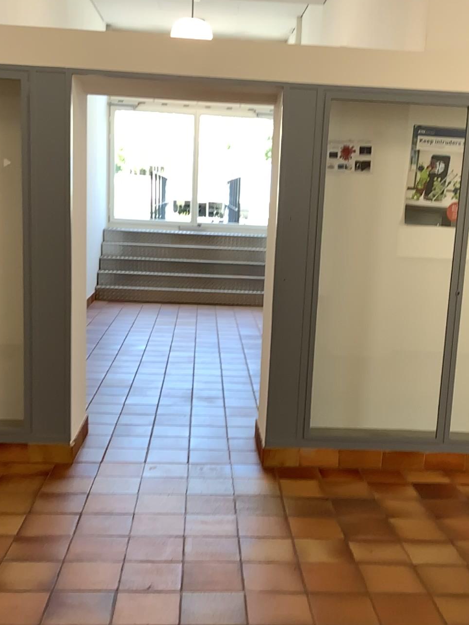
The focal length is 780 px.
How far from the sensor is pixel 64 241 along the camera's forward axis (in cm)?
426

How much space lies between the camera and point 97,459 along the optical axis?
15.0 ft

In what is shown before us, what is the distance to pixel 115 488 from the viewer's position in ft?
13.7

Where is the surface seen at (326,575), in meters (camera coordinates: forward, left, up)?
(3.29, -0.39, -1.13)

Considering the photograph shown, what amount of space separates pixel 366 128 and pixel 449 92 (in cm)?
57

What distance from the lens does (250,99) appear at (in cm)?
450

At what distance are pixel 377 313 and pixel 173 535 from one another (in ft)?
6.45

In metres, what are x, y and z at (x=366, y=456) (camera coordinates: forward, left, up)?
(4.70, -0.81, -0.88)

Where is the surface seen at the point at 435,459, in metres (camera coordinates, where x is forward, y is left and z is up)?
(4.70, -1.23, -0.90)

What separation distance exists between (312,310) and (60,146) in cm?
170

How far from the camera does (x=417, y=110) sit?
15.0 ft

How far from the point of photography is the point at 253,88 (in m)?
4.37

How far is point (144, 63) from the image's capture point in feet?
13.8

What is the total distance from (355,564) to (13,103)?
10.1ft

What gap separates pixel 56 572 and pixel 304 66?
2852mm

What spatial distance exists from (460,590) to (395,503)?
917 mm

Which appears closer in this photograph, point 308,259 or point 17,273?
point 308,259

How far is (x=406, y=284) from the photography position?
4.80 m

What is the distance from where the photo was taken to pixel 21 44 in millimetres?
4151
